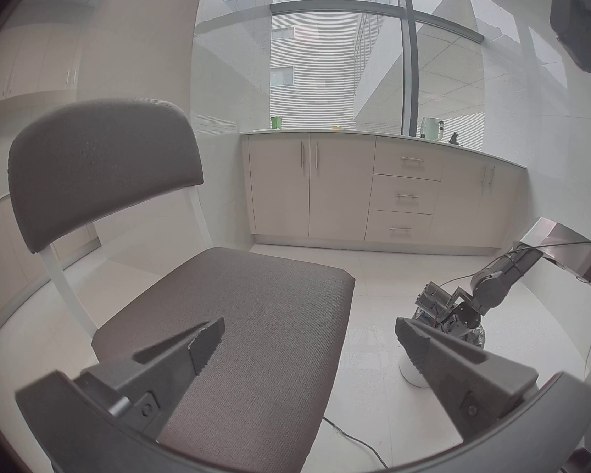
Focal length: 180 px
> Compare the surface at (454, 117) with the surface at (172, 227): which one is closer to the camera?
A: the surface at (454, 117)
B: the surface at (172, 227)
B
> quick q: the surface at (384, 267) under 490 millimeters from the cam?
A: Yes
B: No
B
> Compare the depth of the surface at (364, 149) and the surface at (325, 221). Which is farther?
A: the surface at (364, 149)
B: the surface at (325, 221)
B
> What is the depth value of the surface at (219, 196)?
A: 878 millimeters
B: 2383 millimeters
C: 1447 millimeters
A
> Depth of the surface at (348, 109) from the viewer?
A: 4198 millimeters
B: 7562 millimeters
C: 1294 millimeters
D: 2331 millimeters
C
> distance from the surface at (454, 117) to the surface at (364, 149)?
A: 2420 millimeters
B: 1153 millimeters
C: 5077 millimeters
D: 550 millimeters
B
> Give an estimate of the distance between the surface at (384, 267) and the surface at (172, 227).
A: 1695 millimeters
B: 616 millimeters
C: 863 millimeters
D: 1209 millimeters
D
